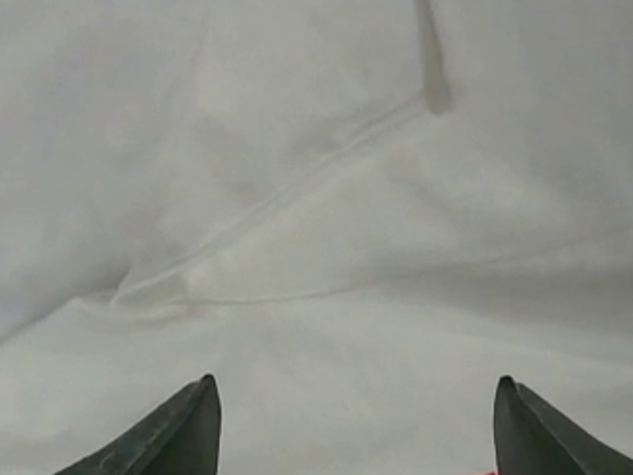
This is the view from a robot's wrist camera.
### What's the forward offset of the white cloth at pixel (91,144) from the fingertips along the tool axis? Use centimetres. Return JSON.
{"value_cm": 15.3}

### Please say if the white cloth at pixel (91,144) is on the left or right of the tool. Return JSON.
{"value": "left"}

